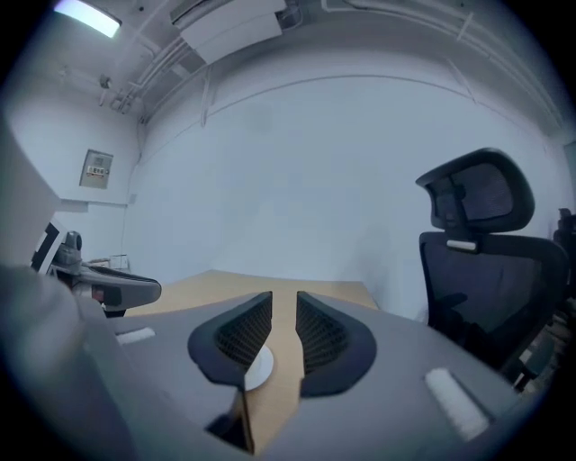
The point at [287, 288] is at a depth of 57.0 cm.
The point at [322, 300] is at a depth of 8.8 cm.
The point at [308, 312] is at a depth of 8.7 cm.
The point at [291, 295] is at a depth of 51.4 cm.
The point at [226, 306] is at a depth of 7.4 cm.
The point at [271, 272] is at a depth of 65.5 cm.
